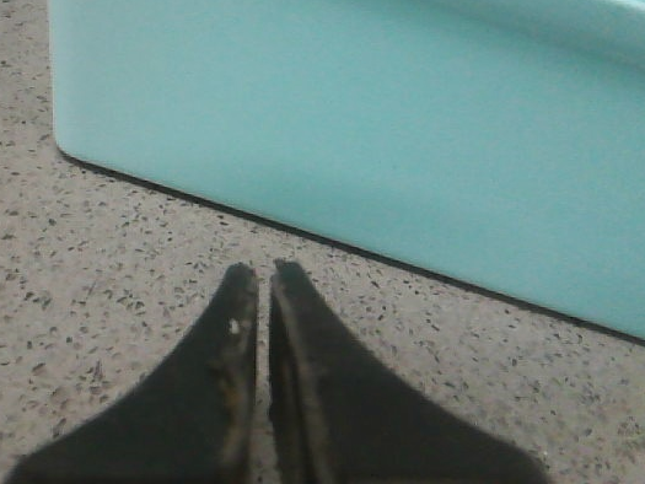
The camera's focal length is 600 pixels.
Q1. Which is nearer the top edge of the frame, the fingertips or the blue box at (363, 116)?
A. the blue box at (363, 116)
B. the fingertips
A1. A

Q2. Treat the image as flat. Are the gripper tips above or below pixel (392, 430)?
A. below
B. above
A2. B

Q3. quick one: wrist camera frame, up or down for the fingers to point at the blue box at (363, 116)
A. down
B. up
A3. B

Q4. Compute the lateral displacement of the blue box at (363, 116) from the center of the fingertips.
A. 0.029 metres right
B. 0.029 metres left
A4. A

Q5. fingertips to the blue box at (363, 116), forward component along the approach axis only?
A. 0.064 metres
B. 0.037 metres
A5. A

